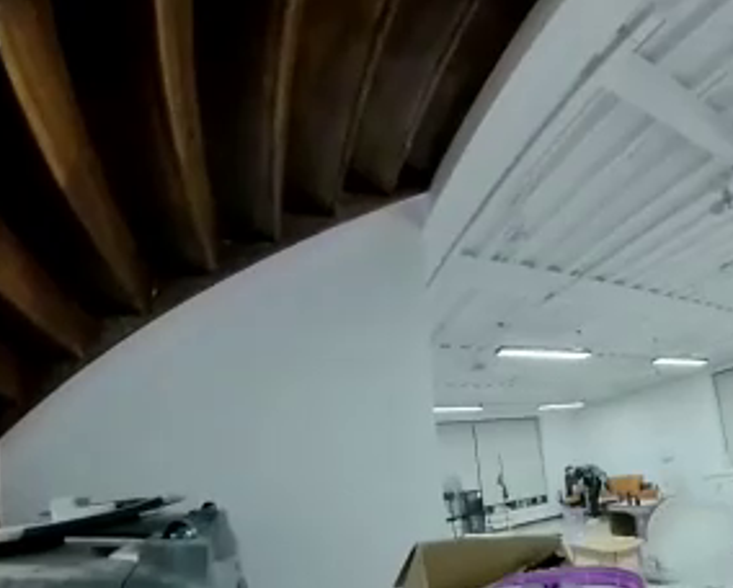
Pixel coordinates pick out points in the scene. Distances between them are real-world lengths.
Between the point at (414, 529) and the point at (667, 109), the distance is 6.8 feet.
As the crow flies, the point at (649, 199) to the point at (272, 207) is 6.7 feet.
Of the two, the point at (442, 558) and the point at (285, 122), the farther is the point at (285, 122).
